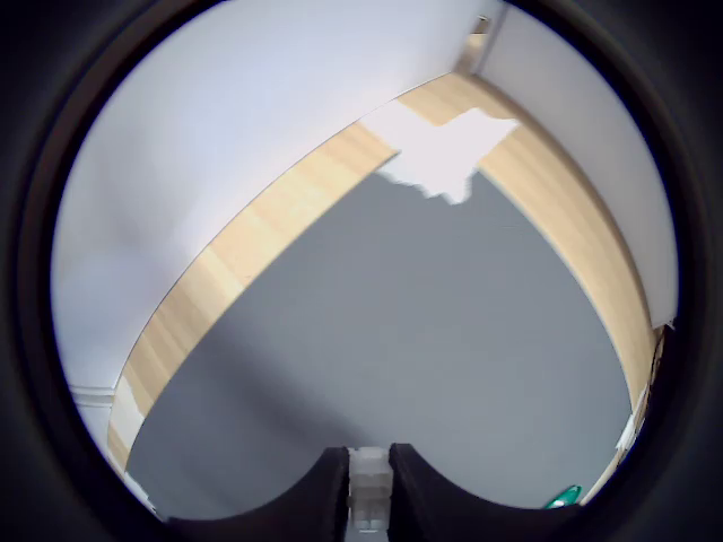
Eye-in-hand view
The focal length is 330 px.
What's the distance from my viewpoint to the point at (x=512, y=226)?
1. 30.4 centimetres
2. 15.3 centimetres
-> 2. 15.3 centimetres
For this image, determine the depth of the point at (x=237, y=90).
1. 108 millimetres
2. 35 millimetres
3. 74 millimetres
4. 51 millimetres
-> 3. 74 millimetres
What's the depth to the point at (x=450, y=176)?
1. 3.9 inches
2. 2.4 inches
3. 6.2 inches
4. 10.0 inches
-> 3. 6.2 inches
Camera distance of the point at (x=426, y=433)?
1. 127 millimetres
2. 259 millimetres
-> 1. 127 millimetres
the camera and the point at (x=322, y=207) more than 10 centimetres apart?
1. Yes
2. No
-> 1. Yes
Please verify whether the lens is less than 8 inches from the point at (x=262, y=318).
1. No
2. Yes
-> 2. Yes
